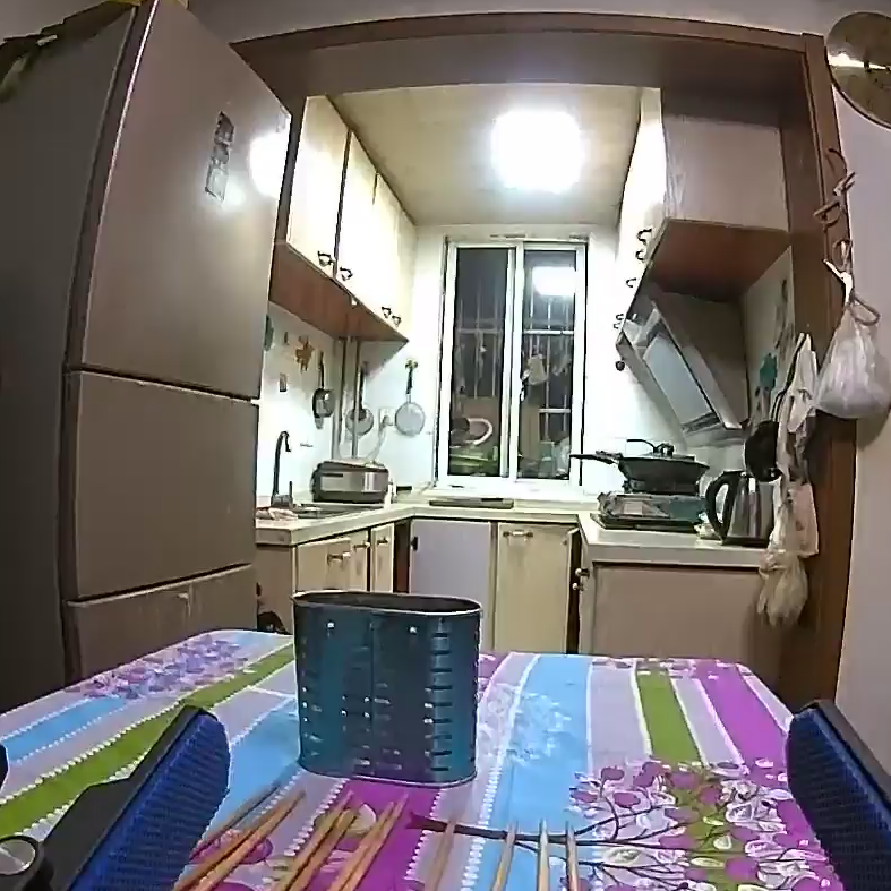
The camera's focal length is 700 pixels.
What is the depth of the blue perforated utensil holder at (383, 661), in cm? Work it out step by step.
Actual size ≈ 14.1 cm
Opposite edges: (298, 684), (476, 691)
Size in the image = √((476 − 298)² + (691 − 684)²) = 178 px
Depth = focal length × actual size / size in the image = 700 × 14.1 / 178 = 55.4 cm
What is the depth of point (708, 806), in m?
0.47
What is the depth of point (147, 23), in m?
0.86
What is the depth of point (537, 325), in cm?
379.4
